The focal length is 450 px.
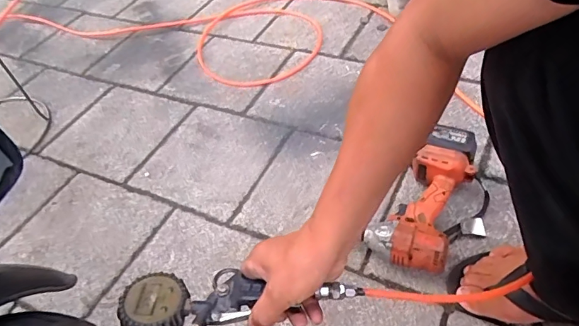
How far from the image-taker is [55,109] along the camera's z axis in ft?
3.533

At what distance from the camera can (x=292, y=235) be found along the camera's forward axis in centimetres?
50.2

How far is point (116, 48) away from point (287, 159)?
63.6 cm

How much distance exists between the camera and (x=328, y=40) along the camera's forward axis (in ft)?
3.702

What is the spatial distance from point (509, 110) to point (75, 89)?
1.041m

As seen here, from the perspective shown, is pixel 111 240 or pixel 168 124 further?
pixel 168 124

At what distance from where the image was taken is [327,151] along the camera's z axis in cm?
86.3

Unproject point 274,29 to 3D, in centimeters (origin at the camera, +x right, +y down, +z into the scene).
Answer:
(-4.0, -35.6, 119.0)

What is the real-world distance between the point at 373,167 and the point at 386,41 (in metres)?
0.125

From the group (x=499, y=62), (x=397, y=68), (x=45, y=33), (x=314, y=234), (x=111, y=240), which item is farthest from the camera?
(x=45, y=33)

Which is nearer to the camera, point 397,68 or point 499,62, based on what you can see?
point 499,62

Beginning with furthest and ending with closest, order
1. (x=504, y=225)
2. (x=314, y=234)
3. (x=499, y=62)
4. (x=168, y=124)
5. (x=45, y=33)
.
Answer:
(x=45, y=33) → (x=168, y=124) → (x=504, y=225) → (x=314, y=234) → (x=499, y=62)

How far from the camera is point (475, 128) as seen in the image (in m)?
0.841

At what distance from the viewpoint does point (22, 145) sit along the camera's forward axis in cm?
98.8

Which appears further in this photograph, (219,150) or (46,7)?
(46,7)

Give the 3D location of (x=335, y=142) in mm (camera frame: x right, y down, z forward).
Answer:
(90, -41, 872)

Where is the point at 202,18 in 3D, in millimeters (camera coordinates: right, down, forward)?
(-239, -402, 1258)

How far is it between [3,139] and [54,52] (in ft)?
3.195

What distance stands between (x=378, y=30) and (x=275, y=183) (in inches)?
20.31

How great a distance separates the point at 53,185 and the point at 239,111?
0.390 metres

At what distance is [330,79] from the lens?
1011 mm

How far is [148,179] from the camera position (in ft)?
2.917

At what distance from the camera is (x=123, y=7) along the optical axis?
136.4cm
